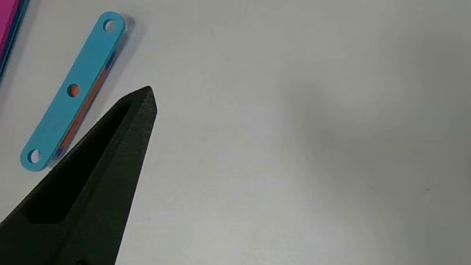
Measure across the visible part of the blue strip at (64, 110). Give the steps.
Actual size ≈ 11.7 cm
Endpoints: (30, 170), (119, 15)
Size in the image = √((119 - 30)² + (170 - 15)²) = 179 px
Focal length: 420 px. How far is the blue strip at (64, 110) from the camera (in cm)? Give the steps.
Distance = focal length · actual size / size in the image = 420 · 11.7 / 179 = 27.5 cm
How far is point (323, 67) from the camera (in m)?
0.269
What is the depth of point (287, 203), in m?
0.258
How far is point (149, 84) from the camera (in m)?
0.282
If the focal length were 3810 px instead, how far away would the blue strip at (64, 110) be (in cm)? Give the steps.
Distance = focal length · actual size / size in the image = 3810 · 11.7 / 179 = 249.0 cm
